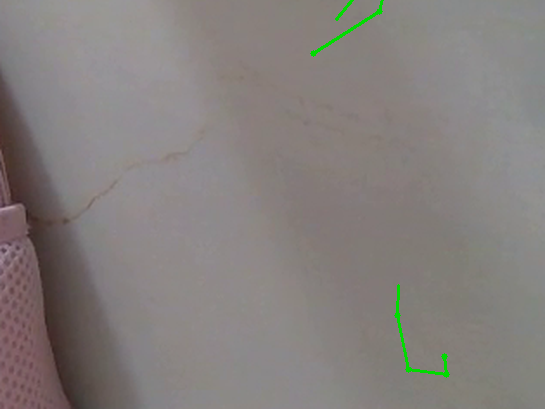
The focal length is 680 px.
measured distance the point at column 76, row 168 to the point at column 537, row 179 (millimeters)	151
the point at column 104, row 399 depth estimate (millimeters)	251
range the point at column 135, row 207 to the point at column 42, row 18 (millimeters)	72
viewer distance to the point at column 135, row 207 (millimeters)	233
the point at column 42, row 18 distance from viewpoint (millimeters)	236
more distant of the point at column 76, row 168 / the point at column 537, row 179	point at column 76, row 168
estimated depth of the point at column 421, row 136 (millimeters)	189
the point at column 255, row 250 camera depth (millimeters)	217
